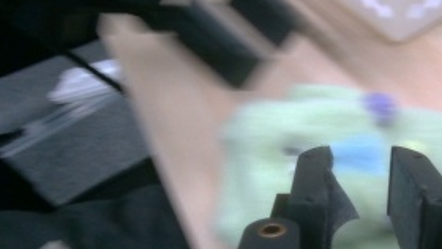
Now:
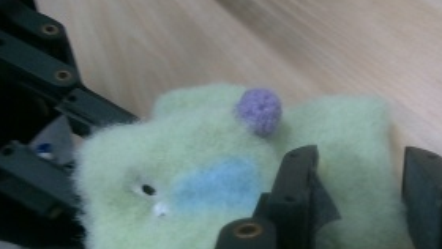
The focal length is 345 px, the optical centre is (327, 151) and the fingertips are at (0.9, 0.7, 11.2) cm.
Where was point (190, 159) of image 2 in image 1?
[332, 133]
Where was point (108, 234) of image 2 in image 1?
[261, 178]
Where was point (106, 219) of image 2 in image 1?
[258, 168]
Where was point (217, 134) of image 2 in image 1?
[352, 118]
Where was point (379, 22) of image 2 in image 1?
[432, 74]
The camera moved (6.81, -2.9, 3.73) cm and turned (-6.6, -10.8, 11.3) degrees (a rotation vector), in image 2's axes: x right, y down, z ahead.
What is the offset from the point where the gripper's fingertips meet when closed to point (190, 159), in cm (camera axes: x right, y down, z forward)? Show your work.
Same point in image 1: (332, 133)
Lens distortion: small
With the camera's turn undone = (332, 133) rotated by (6.6, 10.8, -11.3) degrees = (390, 85)
Shift in x = 390 - 190 = 200 px
Pixels from centre = 390 - 327 = 63 px
Depth = (focal length · move right - pixels from centre · move ahead) / shift = (345 · 6.81 - 63 · 3.73) / 200 = (2349.45 - 234.99) / 200 = 2114.46 / 200 = 10.6 cm
Right of the camera = (x - centre x) · depth / focal length = (190 - 327) · 10.6 / 345 = -4.2 cm
Down from the camera = (y - centre y) · depth / focal length = (159 - 151) · 10.6 / 345 = 0.2 cm
Offset = (right, down, depth) - fingertips = (-4.2, 0.2, 10.6) - (0.9, 0.7, 11.2) = (-5.1, -0.5, -0.6) cm
Would closing now pinch that exact spot? no
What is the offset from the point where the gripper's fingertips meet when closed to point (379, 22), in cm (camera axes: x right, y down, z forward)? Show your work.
Same point in image 1: (432, 74)
Lens distortion: small
With the camera's turn undone = (432, 74) rotated by (6.6, 10.8, -11.3) degrees = (490, -5)
Shift in x = 490 - 379 = 111 px
Pixels from centre = 490 - 327 = 163 px
Depth = (focal length · move right - pixels from centre · move ahead) / shift = (345 · 6.81 - 163 · 3.73) / 111 = (2349.45 - 607.99) / 111 = 1741.46 / 111 = 15.7 cm
Right of the camera = (x - centre x) · depth / focal length = (379 - 327) · 15.7 / 345 = 2.4 cm
Down from the camera = (y - centre y) · depth / focal length = (22 - 151) · 15.7 / 345 = -5.9 cm
Offset = (right, down, depth) - fingertips = (2.4, -5.9, 15.7) - (0.9, 0.7, 11.2) = (1.5, -6.6, 4.5) cm
Would closing now pinch that exact spot? no
